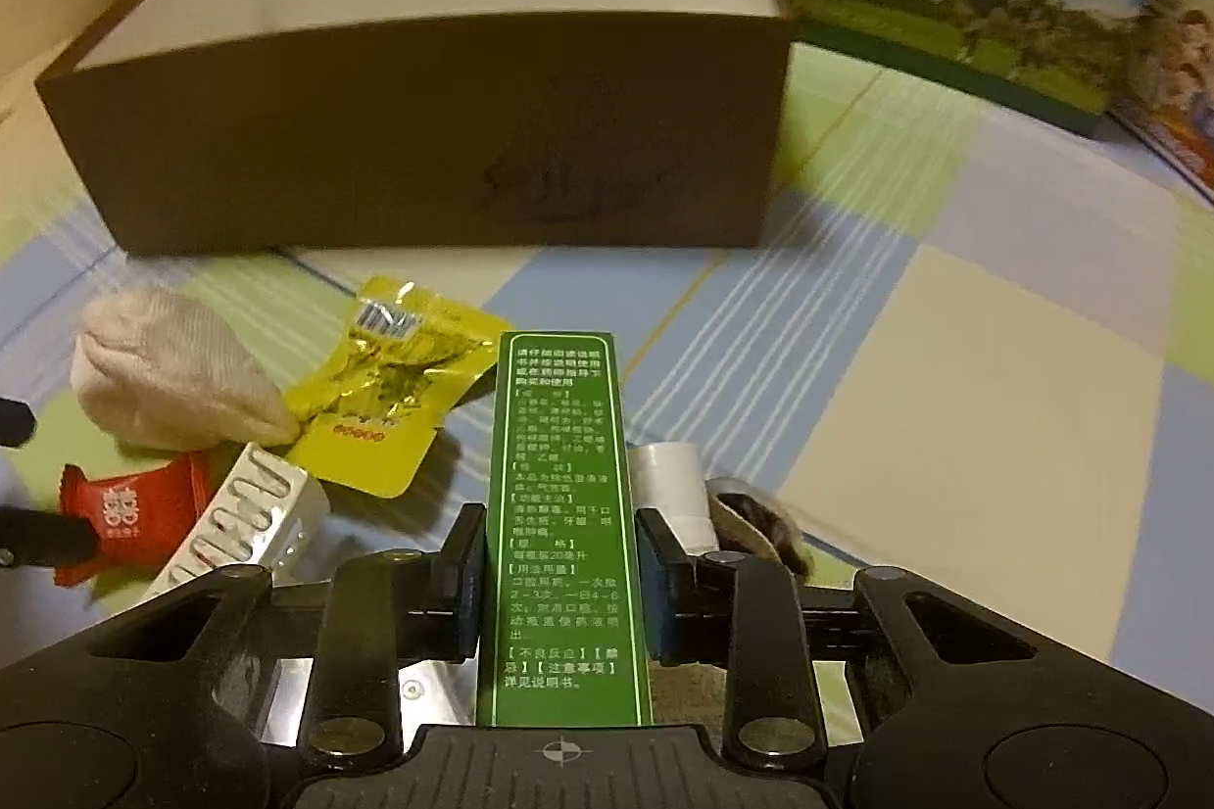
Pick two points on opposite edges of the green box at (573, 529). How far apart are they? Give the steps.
Physical size ≈ 2.6 cm
Endpoints: (487, 529), (633, 529)
Size in pixels = 633 − 487 = 146 px
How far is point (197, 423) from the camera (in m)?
0.242
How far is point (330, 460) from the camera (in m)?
0.242
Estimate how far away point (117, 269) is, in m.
0.351
